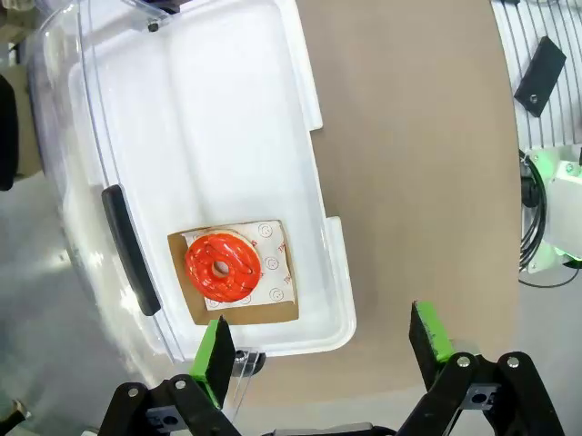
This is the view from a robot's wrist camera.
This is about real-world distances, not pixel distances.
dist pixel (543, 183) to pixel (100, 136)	68.9 cm
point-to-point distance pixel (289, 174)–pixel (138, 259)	20.5 cm
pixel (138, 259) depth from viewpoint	20.7 cm
